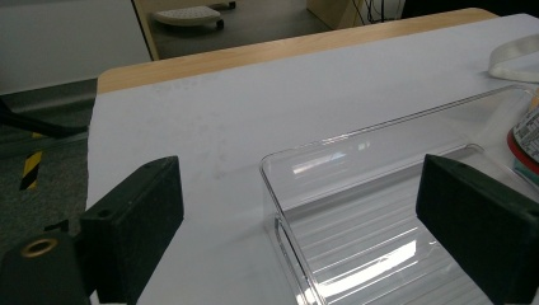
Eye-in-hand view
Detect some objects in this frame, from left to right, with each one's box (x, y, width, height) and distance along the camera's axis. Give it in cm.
- clear plastic tray: [261, 86, 278, 218]; 23.7 cm
- white plastic strap: [489, 34, 50, 49]; 36.3 cm

